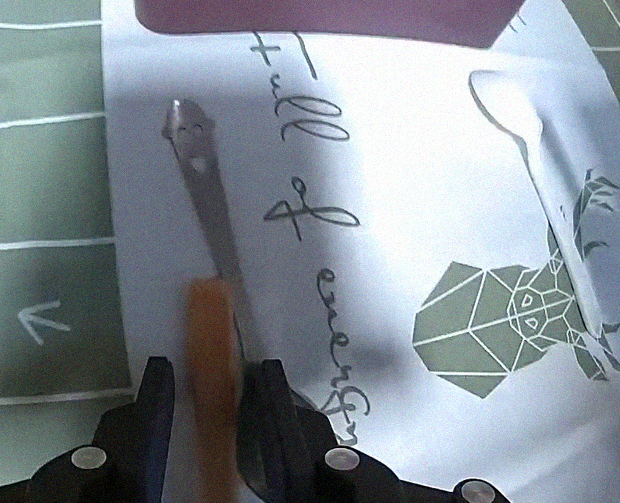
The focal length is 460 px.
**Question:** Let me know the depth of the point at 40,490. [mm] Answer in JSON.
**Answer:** {"result_mm": 58}

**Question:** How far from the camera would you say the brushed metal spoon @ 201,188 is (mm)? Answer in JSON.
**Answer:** {"result_mm": 146}

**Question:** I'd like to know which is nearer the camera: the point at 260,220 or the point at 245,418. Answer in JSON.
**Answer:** {"result": "point at 245,418"}

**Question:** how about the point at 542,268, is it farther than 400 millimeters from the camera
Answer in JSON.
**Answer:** {"result": false}

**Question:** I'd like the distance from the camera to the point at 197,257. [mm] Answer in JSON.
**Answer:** {"result_mm": 138}

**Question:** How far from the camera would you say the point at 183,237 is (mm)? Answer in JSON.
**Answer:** {"result_mm": 139}

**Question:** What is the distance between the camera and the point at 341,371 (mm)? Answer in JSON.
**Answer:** {"result_mm": 140}

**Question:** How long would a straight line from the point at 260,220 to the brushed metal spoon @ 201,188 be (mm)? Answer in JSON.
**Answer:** {"result_mm": 22}

